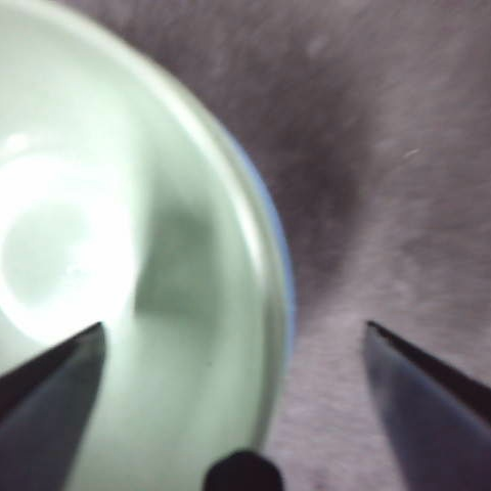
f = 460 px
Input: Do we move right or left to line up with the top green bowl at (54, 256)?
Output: Left
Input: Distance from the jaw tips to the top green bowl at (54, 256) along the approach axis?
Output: 0.041 metres
